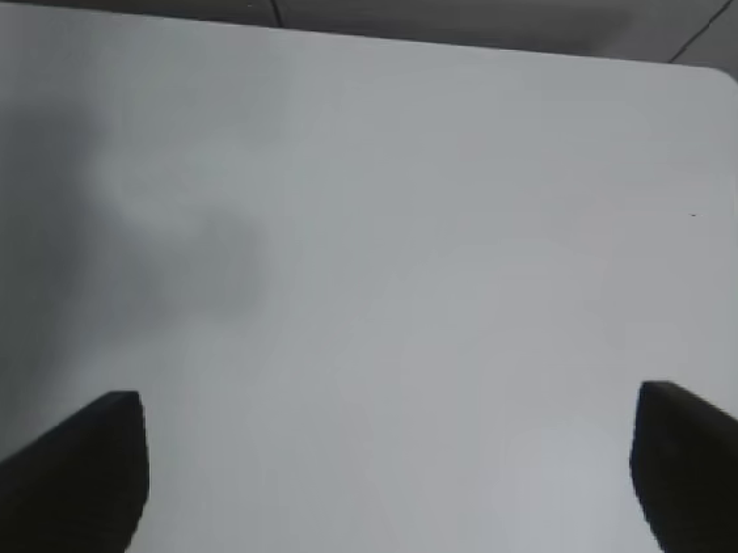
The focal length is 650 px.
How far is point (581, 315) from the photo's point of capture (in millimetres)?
478

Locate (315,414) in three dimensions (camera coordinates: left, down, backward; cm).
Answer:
(3.7, 9.6, -46.0)

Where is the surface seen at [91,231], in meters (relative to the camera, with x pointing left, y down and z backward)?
(0.194, -0.032, -0.462)

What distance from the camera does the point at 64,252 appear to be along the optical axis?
18.09 inches

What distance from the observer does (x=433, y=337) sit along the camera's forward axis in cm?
47.0

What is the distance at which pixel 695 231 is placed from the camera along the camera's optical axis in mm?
488

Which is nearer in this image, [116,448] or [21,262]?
[116,448]

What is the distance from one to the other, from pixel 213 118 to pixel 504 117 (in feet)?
0.703

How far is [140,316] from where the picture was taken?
458 mm

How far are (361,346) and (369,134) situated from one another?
0.509 ft

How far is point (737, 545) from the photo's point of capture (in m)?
0.090

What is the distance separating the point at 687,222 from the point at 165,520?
426 millimetres

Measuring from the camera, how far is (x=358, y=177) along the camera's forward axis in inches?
18.77

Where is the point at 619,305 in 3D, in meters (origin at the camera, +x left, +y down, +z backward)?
(-0.183, 0.021, -0.480)

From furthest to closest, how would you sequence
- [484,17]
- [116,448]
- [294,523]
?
[484,17], [294,523], [116,448]

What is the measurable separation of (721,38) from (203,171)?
43.8 cm

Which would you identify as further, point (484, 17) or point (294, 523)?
point (484, 17)

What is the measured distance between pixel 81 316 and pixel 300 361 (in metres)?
0.153

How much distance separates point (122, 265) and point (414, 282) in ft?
0.675

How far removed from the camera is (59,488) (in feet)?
0.304

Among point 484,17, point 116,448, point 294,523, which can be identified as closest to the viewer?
point 116,448

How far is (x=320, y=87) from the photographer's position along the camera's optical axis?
48.0 centimetres
